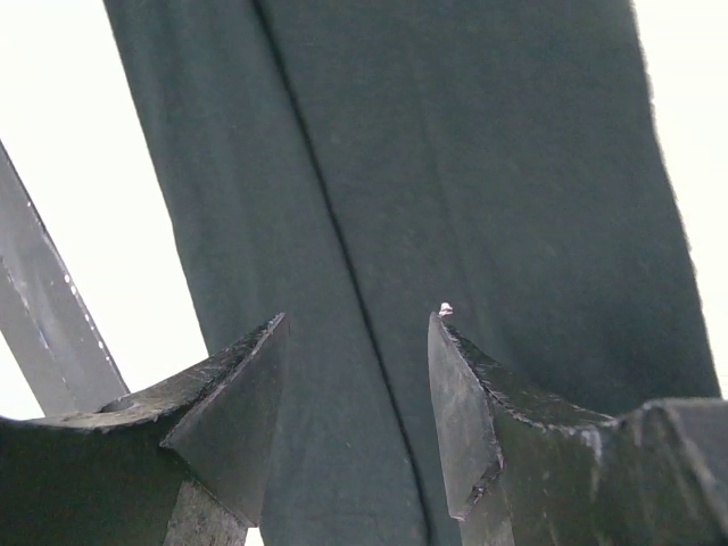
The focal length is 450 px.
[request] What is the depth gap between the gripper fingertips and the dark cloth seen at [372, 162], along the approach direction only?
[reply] About 12.7 cm.
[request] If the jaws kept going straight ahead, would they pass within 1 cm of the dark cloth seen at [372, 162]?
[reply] Nope.
